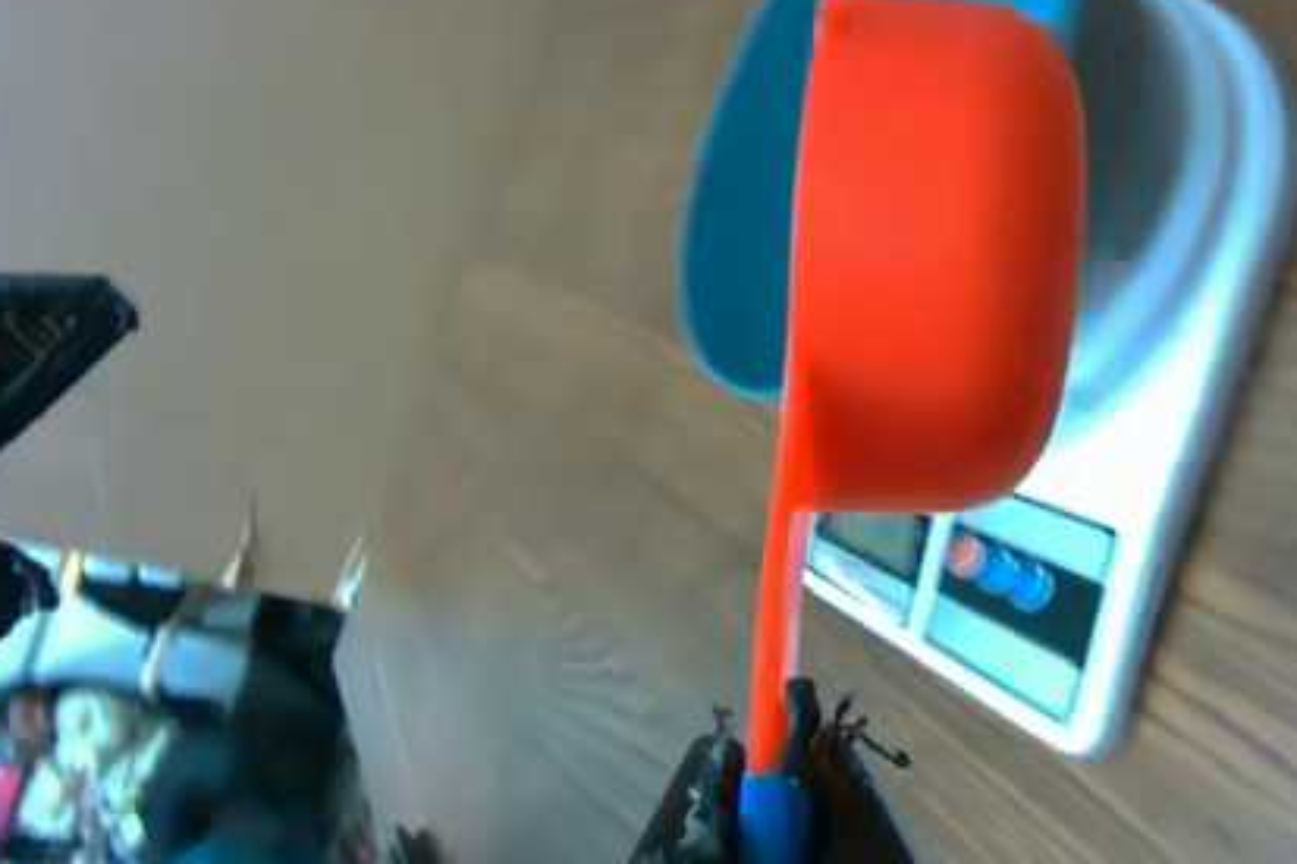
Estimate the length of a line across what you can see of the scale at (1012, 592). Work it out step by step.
Real span ~ 19.2 cm
Opposite edges: (942, 673), (1287, 93)
Span in the image = sqrt((1287 - 942)**2 + (673 - 93)**2) = 675 px
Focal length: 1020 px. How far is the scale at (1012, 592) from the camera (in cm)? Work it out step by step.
Distance from the camera = focal length * real span / span in the image = 1020 * 19.2 / 675 = 29.0 cm
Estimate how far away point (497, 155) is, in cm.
100.5
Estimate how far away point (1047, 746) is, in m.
0.296
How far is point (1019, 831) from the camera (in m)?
0.296
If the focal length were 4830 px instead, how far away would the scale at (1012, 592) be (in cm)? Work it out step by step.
Distance from the camera = focal length * real span / span in the image = 4830 * 19.2 / 675 = 137.4 cm
